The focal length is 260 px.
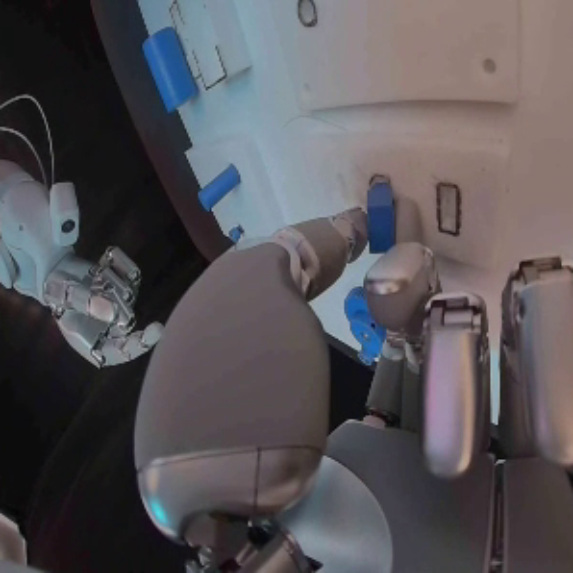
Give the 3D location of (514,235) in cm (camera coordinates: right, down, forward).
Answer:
(10.2, -1.9, 8.7)

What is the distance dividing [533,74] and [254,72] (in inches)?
6.27

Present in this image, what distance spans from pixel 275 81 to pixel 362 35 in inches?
2.92

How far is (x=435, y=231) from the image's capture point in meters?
0.115

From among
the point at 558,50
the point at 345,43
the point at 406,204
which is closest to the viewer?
the point at 558,50

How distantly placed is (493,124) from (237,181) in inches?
7.96

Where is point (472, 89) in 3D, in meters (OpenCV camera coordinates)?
(0.062, -0.057, 0.065)

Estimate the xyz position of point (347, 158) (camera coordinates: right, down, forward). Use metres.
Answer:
(0.032, -0.057, 0.134)

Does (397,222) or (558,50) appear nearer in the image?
(558,50)

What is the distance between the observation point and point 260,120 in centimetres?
18.0

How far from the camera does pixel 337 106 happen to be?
11.6cm

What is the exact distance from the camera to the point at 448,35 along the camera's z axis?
0.199 feet

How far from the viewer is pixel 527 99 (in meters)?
0.054

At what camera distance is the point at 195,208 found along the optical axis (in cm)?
47.8

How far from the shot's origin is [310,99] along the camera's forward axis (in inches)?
4.95

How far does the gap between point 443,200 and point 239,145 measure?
0.163 metres

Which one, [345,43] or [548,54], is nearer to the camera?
[548,54]

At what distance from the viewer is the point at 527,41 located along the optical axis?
4.4cm

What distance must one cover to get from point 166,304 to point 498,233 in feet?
3.615

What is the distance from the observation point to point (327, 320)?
32.0cm

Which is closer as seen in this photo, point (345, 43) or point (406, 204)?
point (345, 43)

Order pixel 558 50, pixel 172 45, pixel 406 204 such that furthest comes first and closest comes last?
1. pixel 172 45
2. pixel 406 204
3. pixel 558 50
